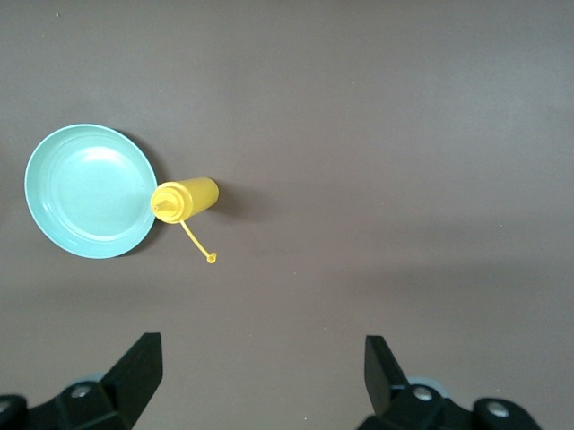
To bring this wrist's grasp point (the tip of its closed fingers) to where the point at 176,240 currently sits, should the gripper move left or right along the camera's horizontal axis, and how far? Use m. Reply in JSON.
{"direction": "left", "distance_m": 0.166}

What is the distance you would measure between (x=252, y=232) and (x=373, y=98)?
0.27 m

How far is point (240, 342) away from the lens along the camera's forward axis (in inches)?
22.53

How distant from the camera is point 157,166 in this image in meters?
0.52

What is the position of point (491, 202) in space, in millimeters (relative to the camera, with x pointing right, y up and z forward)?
(307, 21, 522)

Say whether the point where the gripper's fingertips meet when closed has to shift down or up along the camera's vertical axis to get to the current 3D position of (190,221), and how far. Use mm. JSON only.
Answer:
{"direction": "up", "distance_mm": 52}

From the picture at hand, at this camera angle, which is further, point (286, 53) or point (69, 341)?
point (69, 341)

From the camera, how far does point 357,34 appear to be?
1.591 ft

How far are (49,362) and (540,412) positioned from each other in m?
0.84

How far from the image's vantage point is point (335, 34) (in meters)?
0.48

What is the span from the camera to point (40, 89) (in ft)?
1.67

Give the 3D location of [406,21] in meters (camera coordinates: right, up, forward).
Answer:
(0.164, 0.274, 0.481)

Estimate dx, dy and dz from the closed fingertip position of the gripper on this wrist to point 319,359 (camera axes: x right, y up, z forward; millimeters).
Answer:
(61, -178, 410)

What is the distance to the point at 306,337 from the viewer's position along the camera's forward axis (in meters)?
0.57

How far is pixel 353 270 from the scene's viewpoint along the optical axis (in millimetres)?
546

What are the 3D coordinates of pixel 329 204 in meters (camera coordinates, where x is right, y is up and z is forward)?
(0.061, 0.018, 0.527)

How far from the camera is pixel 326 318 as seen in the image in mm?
561

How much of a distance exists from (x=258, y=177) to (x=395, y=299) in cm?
29.0

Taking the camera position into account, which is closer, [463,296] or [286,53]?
[286,53]

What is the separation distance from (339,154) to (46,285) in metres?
0.52

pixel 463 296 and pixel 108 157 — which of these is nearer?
pixel 108 157

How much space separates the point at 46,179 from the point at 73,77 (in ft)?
0.52

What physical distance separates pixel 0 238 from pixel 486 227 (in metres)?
0.77

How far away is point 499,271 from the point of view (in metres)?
0.54

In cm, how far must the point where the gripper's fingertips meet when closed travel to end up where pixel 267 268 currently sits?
38.5
